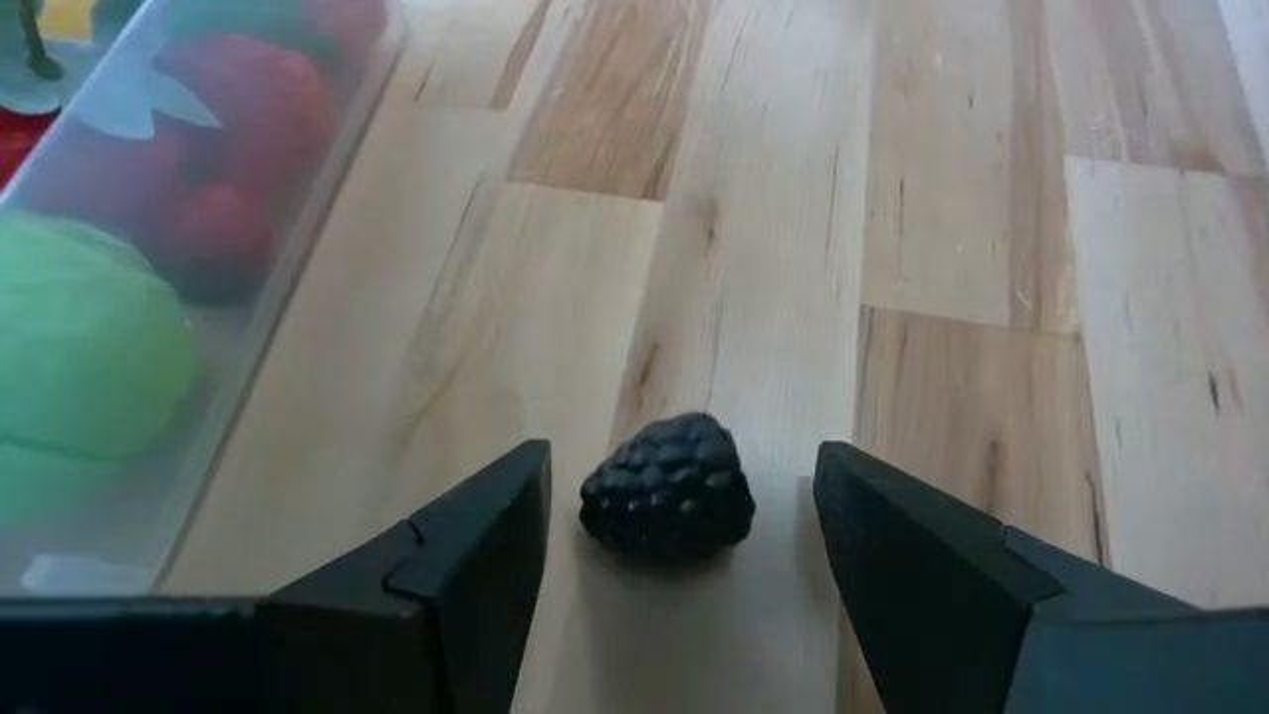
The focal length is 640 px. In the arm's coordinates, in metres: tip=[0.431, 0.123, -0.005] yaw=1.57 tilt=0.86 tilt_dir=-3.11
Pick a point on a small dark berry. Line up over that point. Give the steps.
Small dark berry: at (667, 486)
Where the gripper would land: (699, 475)
Error right in the image ≈ -0.006 m
Error up in the image ≈ -0.005 m
Image right, in the arm's axes = (cos(yaw), sin(yaw)) = (cos(1.57), sin(1.57)) = (0.001, 1.000)
Image up, in the arm's axes = (-sin(yaw), cos(yaw)) = (-1.000, 0.001)
Move = error right × image right + error up × image up = -0.006 × (0.001, 1.000) + (-0.005) × (-1.000, 0.001) = (0.005, -0.006) m
New position = tip + move = (0.431, 0.123) + (0.005, -0.006) = (0.436, 0.117) m
Distance to move = √(0.005² + (-0.006)²) = 0.008 m
Lined up already (within 0.02 m)? 0.008 < 0.02, so yes
